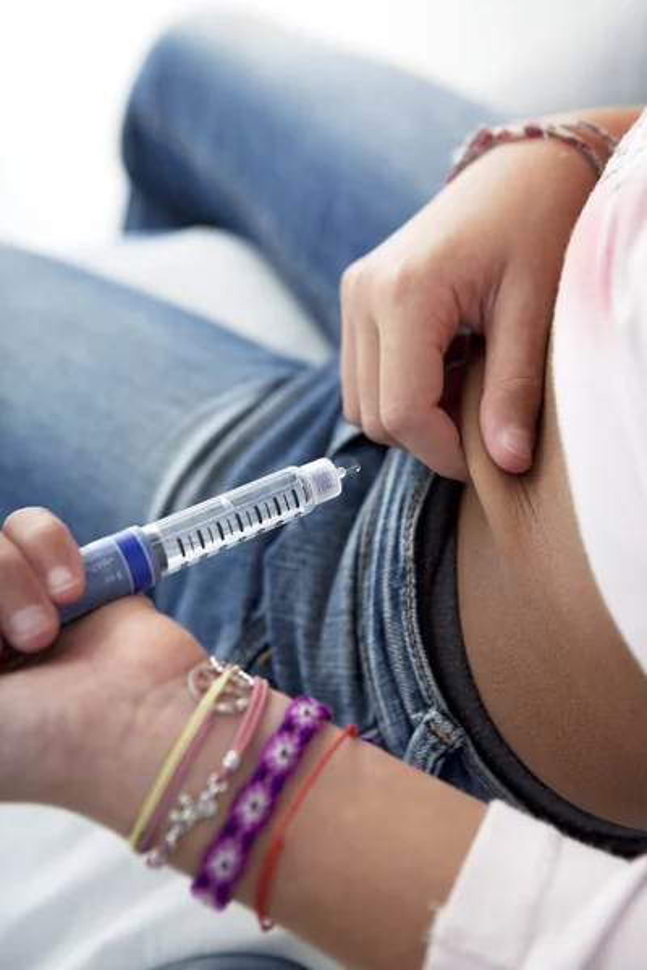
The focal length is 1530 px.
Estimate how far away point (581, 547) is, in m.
0.392
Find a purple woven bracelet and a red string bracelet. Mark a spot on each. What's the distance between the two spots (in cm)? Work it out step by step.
Purple woven bracelet: at (257, 802), depth: about 37.5 cm
Red string bracelet: at (287, 825), depth: about 37.5 cm
Difference across the image: about 0.9 cm
Depth difference = 37.5 - 37.5 = 0.0 cm
Distance = sqrt(difference across the image^2 + depth difference^2) = sqrt(0.9^2 + 0.0^2) = 0.9 cm
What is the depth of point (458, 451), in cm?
45.0
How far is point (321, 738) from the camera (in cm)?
39.0
